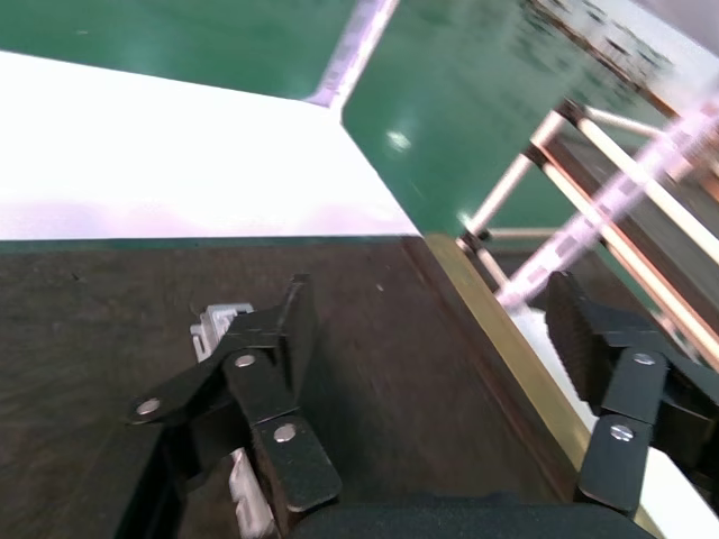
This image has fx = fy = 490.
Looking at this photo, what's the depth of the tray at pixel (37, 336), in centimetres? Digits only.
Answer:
25.4
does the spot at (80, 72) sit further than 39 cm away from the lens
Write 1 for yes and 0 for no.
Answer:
1
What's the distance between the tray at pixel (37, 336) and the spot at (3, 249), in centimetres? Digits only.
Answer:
6.5
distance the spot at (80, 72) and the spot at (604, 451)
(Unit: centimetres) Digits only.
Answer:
64.4
